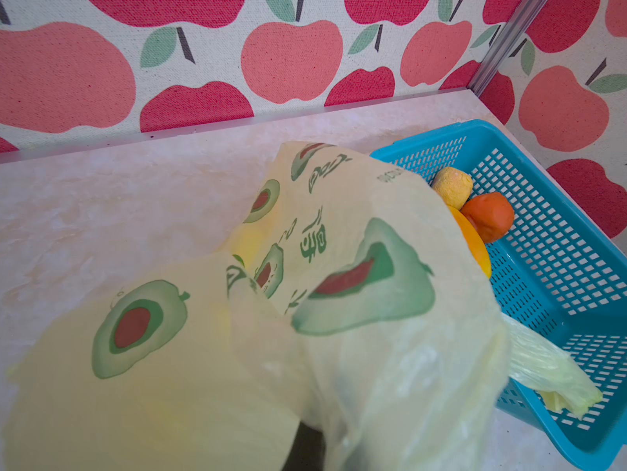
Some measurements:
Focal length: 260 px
[request] The spot at <140, 95> and the spot at <327, 120>: which of them is farther from the lens?
[reply] spot at <327, 120>
[request] What is the depth value of the spot at <604, 378> in mm? Leave out the unit.
[reply] 271
[request] From the camera, how far is the spot at <611, 86> in mm? Leave out the unit.
[reply] 469
[request] Is the spot at <104, 72> at a shallower depth than the spot at <596, 25>? Write 1 for yes and 0 for no.
[reply] 1
[request] Less than 300 millimetres between the lens and the spot at <338, 115>? Write 1 for yes and 0 for no.
[reply] 0
[request] Find the real distance, not the image one, between the spot at <611, 86> and the spot at <604, 378>. Report lengths in mm. Leave out the unit.
[reply] 527
